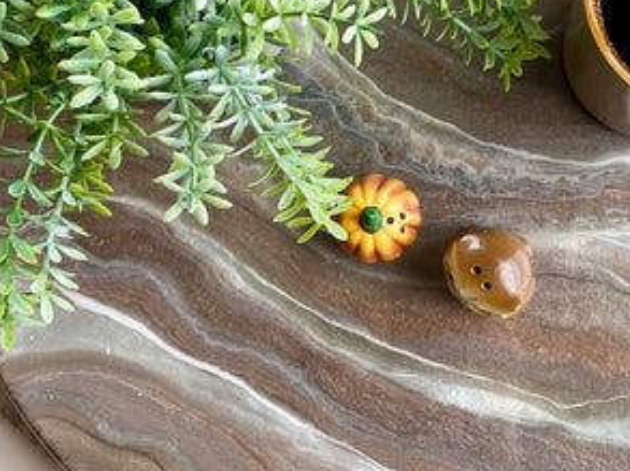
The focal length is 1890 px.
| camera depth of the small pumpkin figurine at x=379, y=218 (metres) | 0.72 |
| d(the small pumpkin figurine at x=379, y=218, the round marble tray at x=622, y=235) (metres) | 0.10 |
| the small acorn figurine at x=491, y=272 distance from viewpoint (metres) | 0.71 |
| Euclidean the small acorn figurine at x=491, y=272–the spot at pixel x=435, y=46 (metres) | 0.10 |
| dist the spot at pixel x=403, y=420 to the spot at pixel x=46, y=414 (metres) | 0.14 |
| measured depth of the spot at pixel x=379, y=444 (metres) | 0.74 |
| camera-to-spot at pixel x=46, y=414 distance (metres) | 0.73 |
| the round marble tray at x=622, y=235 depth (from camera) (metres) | 0.74 |
